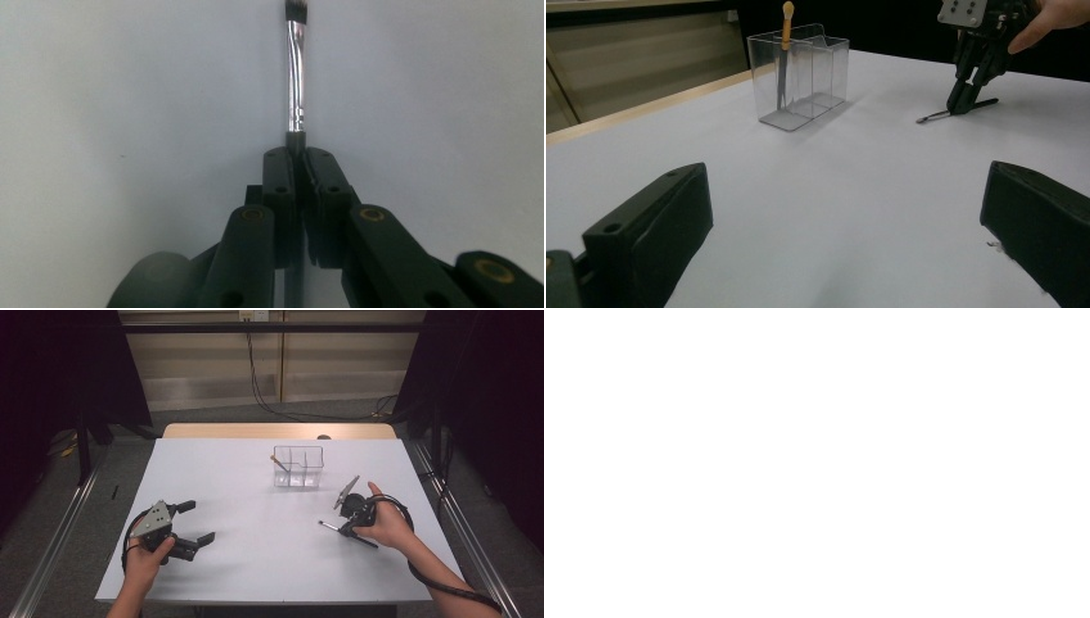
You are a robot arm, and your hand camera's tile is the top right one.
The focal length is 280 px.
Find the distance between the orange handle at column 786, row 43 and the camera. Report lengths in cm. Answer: ~28.1 cm
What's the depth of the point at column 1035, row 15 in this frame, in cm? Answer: ~30.5 cm
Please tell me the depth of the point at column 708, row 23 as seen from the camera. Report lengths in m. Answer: ~1.565 m
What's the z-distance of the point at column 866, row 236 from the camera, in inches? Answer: ~7.9 in
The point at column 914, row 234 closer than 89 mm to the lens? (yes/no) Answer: no
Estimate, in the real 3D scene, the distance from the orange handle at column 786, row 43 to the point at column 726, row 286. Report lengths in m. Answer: ~0.224 m
